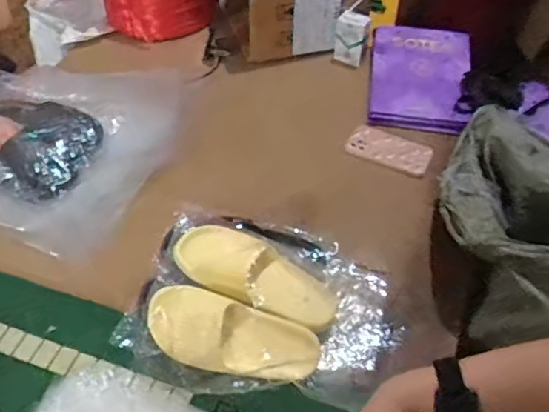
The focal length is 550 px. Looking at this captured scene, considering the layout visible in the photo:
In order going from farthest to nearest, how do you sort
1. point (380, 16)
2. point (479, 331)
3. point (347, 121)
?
point (380, 16), point (347, 121), point (479, 331)

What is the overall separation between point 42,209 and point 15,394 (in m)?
0.30

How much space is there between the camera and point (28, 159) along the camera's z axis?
939mm

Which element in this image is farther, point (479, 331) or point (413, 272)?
point (413, 272)

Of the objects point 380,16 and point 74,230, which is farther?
point 380,16

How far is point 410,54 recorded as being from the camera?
1.06 meters

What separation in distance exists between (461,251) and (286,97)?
51.0 centimetres

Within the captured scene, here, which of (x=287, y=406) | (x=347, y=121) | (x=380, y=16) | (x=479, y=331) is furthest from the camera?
(x=380, y=16)

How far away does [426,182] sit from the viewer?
943mm

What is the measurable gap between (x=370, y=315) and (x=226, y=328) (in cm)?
23.5

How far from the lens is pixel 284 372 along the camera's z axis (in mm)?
721

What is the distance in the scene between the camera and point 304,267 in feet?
2.69

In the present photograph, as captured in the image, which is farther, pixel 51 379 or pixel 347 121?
pixel 347 121

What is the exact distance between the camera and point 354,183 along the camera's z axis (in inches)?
42.05

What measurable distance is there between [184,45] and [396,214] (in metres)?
0.57

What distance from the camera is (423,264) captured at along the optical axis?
106.2 centimetres

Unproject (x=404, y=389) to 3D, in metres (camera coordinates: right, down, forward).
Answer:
(0.118, 0.166, 0.496)

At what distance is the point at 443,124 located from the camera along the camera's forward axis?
3.358 feet

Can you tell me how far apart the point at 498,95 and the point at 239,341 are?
2.378 feet

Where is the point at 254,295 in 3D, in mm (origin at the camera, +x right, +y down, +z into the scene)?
(-27, 121, 744)

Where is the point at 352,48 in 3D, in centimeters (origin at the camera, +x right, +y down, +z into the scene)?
(15.5, -31.3, 109.3)

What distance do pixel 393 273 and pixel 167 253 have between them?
20.17 inches

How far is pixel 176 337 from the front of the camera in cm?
73.4
